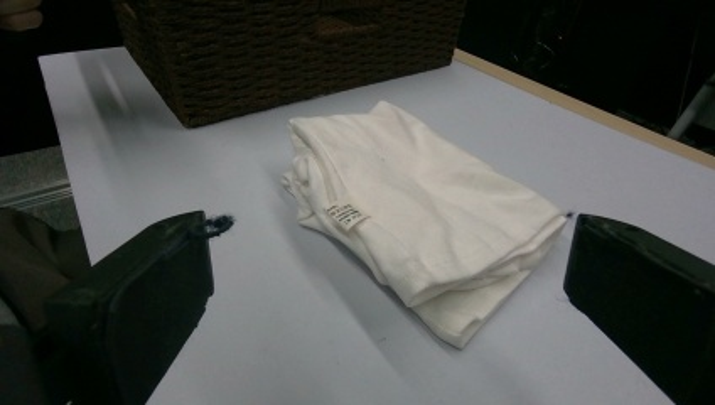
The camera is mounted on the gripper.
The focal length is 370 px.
Give me the longest visible dimension of the cloth at [422, 203]. Tell me briefly.
Answer: Probably 18.9 cm.
Of the basket at [287, 51] and the cloth at [422, 203], which sits deeper in the scene? Tell me briefly.
Answer: That would be the basket.
